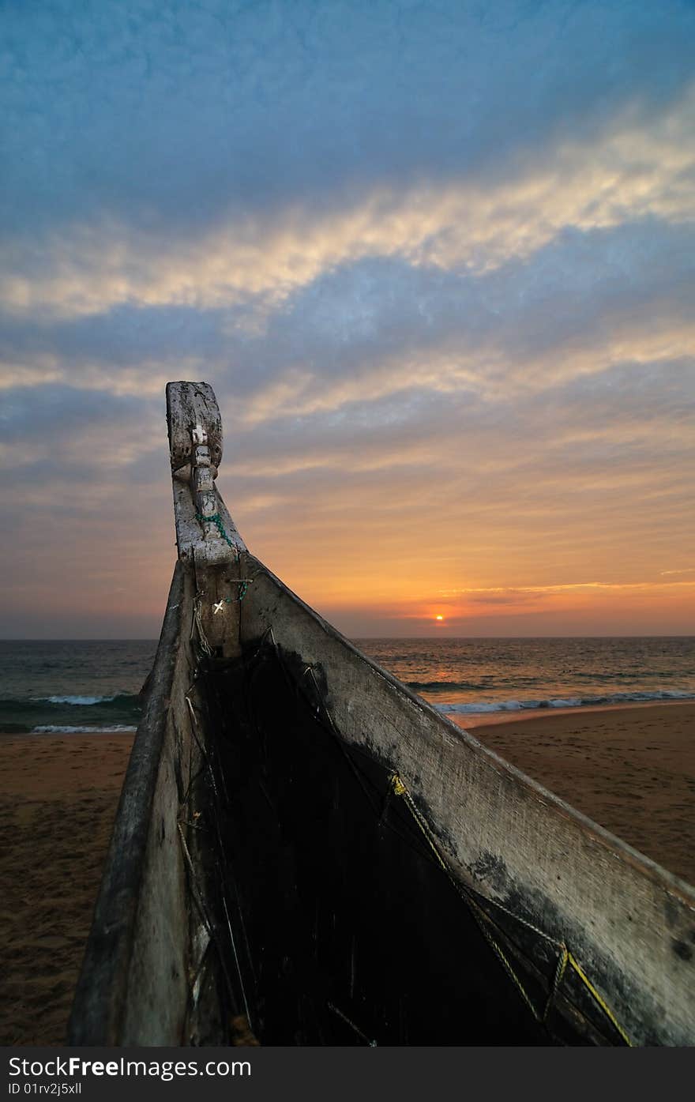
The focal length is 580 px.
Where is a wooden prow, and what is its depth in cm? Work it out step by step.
Pixel: (204, 515)
Edges: (186, 382), (226, 656)
Span in the image = sqrt((226 - 186)^2 + (656 - 382)^2) = 277 px
Physical span ≈ 85.0 cm
Distance = focal length * physical span / span in the image = 580 * 85.0 / 277 = 178.0 cm
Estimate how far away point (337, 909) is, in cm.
115.3
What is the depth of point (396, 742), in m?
1.23
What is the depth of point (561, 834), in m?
1.04
